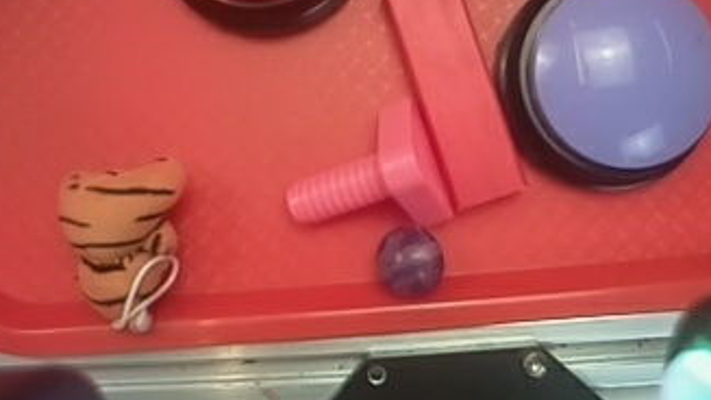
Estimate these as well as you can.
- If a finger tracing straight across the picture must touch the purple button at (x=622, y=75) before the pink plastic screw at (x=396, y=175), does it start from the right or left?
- right
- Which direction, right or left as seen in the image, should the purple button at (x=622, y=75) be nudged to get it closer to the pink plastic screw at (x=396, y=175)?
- left
